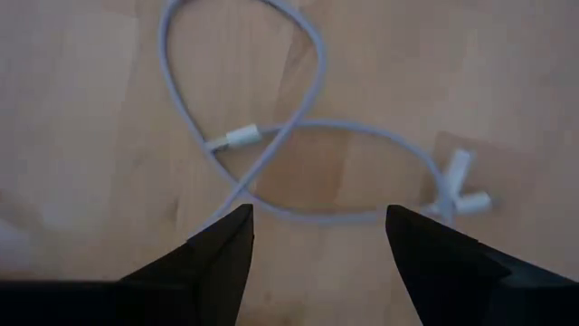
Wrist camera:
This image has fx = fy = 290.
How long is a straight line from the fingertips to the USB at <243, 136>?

The fingertips are 70 mm from the USB at <243, 136>.

